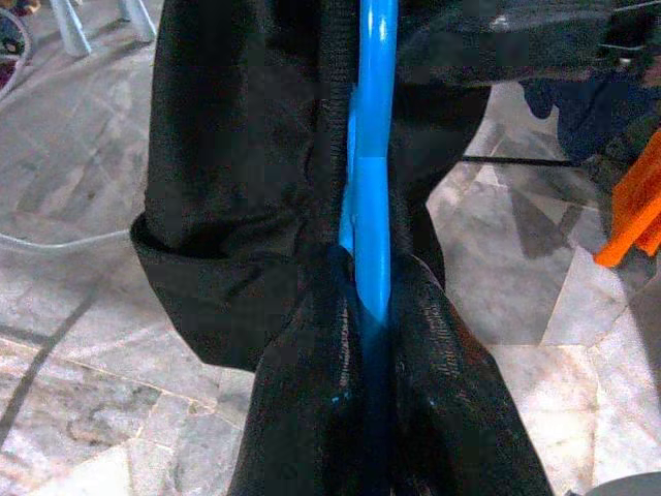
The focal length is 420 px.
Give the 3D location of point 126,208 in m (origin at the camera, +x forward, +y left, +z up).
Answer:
(1.064, 0.532, 0.103)

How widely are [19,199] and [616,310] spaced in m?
1.462

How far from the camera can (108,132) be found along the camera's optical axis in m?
1.260

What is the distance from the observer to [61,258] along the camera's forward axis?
958mm

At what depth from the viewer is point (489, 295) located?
0.940 metres

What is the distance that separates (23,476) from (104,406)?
0.477 ft

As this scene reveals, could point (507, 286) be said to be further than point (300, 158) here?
Yes

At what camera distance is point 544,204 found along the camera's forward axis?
112.5 cm

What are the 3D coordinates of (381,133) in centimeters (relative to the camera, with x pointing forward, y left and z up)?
(8.4, -0.9, 2.3)

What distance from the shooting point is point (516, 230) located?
1.060m

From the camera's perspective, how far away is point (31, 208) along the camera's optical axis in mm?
1056

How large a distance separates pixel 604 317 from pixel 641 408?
189 millimetres

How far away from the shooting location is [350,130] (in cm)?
10.1

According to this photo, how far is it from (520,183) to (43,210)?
1253mm

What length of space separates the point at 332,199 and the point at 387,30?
0.138 feet

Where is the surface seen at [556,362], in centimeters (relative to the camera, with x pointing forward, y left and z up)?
(85.5, -44.5, -23.0)

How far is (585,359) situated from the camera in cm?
86.3

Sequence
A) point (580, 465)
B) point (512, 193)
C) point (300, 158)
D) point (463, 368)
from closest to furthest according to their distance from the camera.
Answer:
1. point (463, 368)
2. point (300, 158)
3. point (580, 465)
4. point (512, 193)

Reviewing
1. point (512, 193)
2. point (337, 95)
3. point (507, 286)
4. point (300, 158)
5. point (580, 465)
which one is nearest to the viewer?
point (337, 95)

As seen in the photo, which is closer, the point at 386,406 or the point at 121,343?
the point at 386,406

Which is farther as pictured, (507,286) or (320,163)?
(507,286)

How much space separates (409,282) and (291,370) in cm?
2.7

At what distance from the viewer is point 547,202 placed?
1.131 metres
